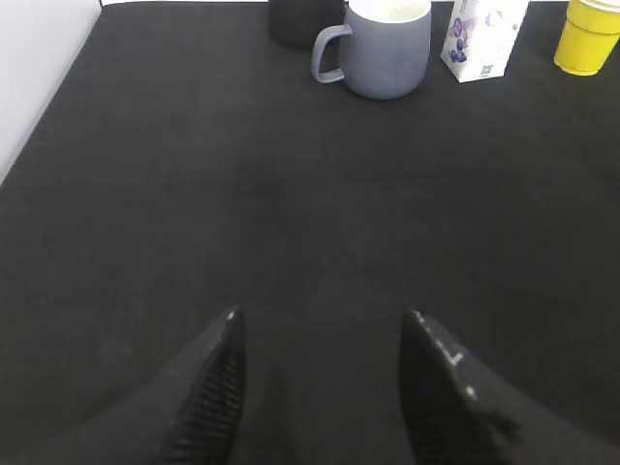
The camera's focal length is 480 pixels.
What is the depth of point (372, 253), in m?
0.35
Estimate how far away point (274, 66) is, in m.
0.52
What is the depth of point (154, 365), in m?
0.29
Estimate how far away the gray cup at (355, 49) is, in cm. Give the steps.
Actual span: about 10.8 cm
Opposite edges: (313, 49), (429, 49)
Span in the image = 429 - 313 = 116 px
Distance = focal length * actual span / span in the image = 480 * 10.8 / 116 = 44.7 cm
